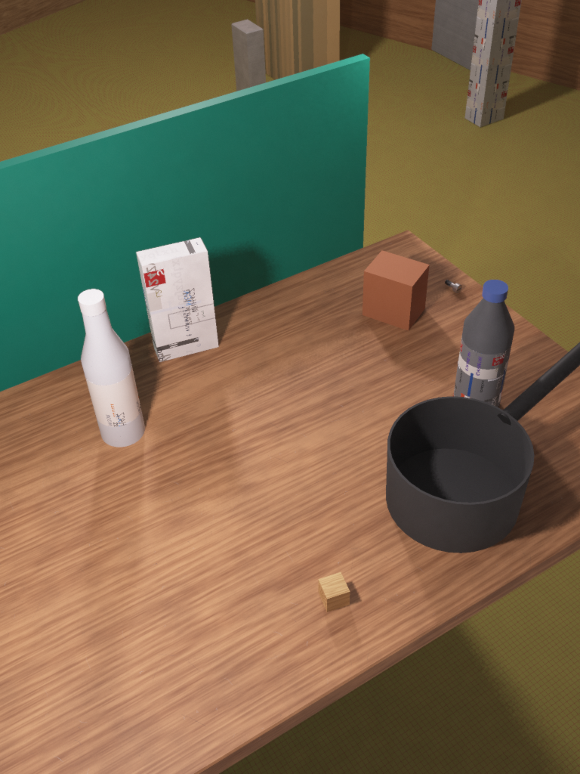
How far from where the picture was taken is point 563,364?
1074mm

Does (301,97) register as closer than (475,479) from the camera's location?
No

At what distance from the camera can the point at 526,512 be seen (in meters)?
1.051

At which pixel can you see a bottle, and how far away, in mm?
(485, 347), 1072 mm

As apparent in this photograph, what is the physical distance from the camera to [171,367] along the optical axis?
1.260 m

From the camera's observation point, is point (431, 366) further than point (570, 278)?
No

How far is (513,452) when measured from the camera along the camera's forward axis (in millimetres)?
1055

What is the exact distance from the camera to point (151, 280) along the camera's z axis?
1.168m

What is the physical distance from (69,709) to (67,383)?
500 millimetres

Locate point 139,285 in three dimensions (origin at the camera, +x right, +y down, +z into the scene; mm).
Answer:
(-254, -171, 1442)

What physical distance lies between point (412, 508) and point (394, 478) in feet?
0.132

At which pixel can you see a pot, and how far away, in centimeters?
(464, 465), 110.3 centimeters

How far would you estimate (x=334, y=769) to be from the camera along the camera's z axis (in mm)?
1629

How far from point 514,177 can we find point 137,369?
2286 millimetres

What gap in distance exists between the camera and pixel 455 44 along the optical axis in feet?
12.544

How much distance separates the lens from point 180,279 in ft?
3.882

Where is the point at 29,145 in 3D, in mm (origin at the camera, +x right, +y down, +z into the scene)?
(-1047, -968, 3432)

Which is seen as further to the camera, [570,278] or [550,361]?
[570,278]

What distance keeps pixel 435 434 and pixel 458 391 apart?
8.3cm
